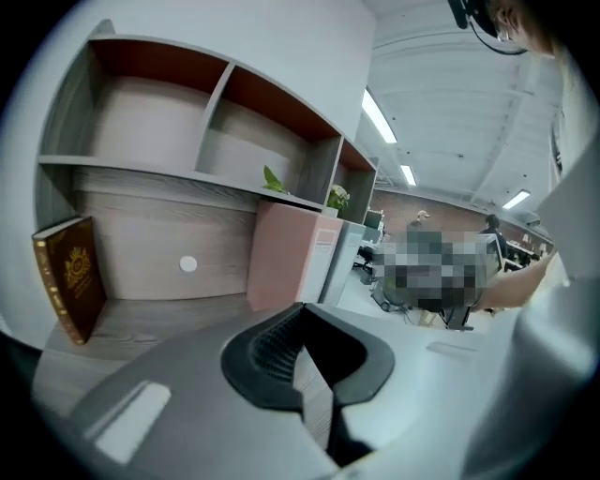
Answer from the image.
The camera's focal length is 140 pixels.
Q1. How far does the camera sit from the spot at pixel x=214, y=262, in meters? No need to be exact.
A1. About 0.36 m from the camera.

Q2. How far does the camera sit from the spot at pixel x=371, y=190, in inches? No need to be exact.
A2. About 20 in.

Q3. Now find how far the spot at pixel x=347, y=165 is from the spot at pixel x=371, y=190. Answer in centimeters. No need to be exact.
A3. Roughly 14 cm.

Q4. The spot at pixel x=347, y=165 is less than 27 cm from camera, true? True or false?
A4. false

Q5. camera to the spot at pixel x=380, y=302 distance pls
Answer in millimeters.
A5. About 1814 mm from the camera.

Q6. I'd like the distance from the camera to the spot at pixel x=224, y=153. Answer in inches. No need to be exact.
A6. Approximately 11 in.

